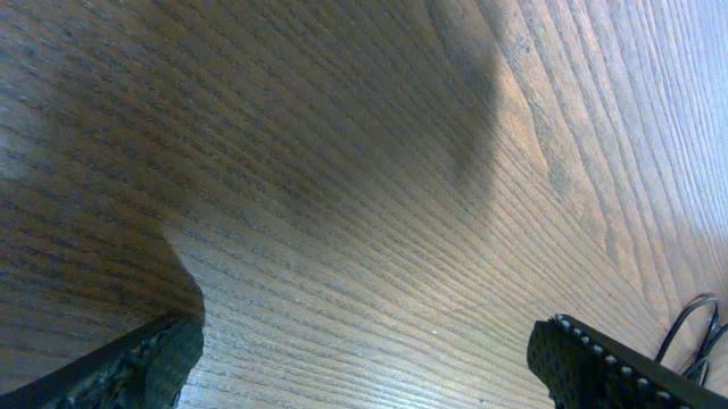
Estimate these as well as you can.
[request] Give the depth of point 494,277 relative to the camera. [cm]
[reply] 16.6 centimetres
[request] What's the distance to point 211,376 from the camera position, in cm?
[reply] 10.5 centimetres
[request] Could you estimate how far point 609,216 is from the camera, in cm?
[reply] 21.0 centimetres
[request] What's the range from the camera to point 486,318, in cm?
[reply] 17.1 centimetres
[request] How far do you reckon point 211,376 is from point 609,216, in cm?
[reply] 21.6 centimetres
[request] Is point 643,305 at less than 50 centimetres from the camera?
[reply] yes
